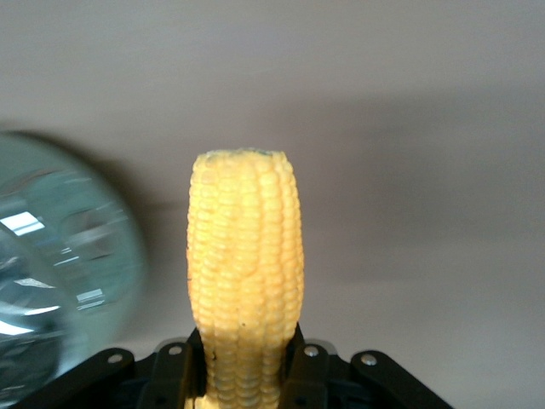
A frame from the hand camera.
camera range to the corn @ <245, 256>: 112 mm.
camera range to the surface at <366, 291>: 382 mm.
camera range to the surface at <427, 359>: 423 mm.
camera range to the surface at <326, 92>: 296 mm.
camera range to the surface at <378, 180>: 327 mm.
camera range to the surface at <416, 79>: 290 mm.
